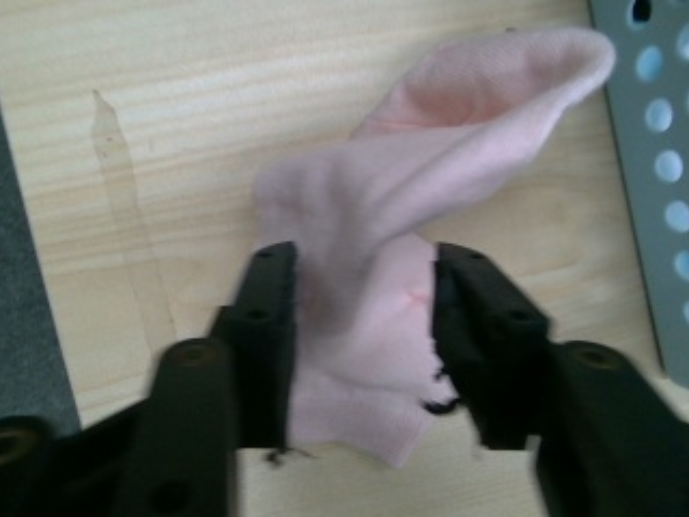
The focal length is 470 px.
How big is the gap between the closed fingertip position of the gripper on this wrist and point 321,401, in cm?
5.7

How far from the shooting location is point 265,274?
90mm

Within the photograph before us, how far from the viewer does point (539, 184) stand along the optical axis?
16.1 cm

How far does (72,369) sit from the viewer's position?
0.15 metres

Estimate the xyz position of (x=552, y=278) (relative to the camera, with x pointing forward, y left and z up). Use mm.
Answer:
(163, -71, -7)

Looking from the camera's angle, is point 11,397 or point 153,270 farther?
point 11,397

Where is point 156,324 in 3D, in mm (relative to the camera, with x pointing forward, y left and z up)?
(149, 61, -21)

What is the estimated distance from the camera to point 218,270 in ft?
0.49

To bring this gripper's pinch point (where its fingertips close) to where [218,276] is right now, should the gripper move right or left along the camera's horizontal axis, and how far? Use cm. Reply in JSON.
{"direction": "left", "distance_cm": 4.6}

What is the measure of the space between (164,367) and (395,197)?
5.1 cm

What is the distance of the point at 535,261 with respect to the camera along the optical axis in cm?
16.2

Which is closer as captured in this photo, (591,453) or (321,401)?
(591,453)

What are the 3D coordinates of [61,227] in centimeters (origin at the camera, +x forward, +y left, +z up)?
(14.5, 9.0, 1.0)

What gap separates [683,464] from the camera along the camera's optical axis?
5.3cm

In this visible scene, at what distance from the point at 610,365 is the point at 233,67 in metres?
0.13

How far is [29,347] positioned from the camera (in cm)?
74.2

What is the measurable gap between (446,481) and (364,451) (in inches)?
1.21

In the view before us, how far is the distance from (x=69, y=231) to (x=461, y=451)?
0.490 ft

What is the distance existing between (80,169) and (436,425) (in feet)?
0.47

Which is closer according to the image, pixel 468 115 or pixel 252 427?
pixel 252 427

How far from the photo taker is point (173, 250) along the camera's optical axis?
0.15 meters

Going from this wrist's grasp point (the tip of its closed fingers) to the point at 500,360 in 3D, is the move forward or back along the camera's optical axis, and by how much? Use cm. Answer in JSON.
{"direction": "back", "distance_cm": 3.7}

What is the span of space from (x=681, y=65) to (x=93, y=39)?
0.561 feet

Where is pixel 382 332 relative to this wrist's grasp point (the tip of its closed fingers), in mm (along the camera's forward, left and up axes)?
(31, -7, -15)

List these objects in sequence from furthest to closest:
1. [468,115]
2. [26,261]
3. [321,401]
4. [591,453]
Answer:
[26,261]
[321,401]
[468,115]
[591,453]

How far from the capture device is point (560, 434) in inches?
2.70

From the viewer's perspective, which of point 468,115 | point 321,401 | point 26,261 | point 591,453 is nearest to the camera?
point 591,453
